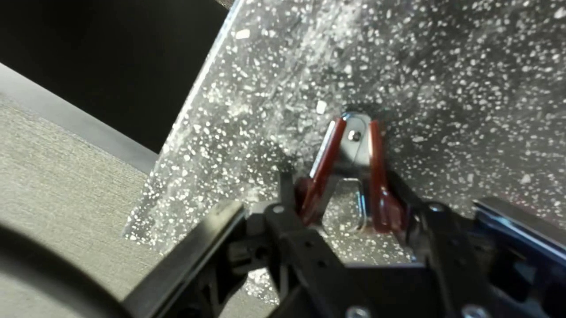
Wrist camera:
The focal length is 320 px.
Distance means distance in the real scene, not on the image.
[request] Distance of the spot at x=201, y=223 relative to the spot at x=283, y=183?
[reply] 0.047 m
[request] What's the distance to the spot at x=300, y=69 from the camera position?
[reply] 0.141 m
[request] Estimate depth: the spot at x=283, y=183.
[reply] 0.150 m
